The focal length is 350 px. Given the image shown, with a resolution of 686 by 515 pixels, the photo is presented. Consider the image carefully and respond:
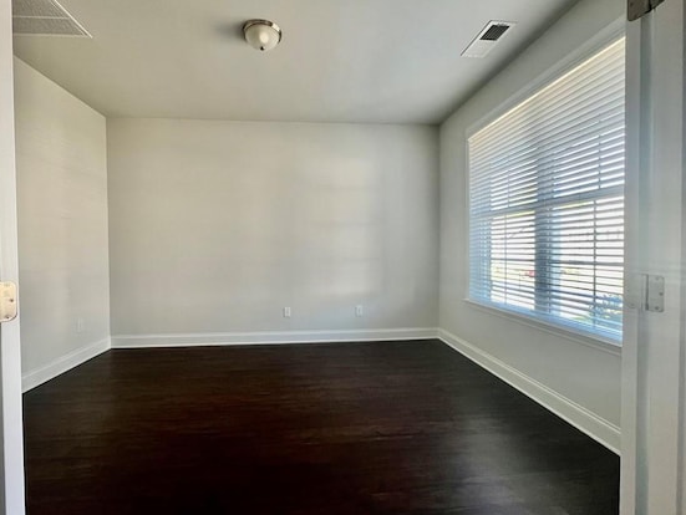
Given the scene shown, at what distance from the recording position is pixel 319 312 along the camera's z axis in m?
4.35

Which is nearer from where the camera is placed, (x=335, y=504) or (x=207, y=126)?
(x=335, y=504)

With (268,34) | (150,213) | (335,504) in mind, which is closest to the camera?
(335,504)

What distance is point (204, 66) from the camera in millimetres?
2845

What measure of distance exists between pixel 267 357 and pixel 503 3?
3.52m

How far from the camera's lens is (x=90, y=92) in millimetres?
3284

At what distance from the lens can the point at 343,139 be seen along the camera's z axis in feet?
14.2

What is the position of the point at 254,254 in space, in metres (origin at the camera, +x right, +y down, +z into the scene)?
(-1.08, -0.03, 4.24)

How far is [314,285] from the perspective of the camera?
434cm

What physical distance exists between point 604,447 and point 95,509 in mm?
2701

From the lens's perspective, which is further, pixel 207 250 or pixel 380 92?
pixel 207 250

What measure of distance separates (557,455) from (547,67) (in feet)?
8.21

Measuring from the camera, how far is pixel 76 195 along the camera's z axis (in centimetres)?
341

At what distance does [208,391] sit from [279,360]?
912 millimetres

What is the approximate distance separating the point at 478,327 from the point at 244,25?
3287 mm

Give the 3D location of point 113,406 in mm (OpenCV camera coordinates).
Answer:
(-1713, 1111, 2567)

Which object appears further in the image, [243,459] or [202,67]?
[202,67]

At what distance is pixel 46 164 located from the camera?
2996 millimetres

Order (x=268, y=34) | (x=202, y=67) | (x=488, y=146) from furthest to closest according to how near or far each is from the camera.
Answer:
(x=488, y=146), (x=202, y=67), (x=268, y=34)

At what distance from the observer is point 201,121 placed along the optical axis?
13.4ft

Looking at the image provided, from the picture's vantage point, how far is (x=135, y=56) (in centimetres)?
268

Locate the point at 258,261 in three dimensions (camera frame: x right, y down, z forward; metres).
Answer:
(-1.04, 0.06, 4.25)

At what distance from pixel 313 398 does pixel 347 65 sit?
2.69m
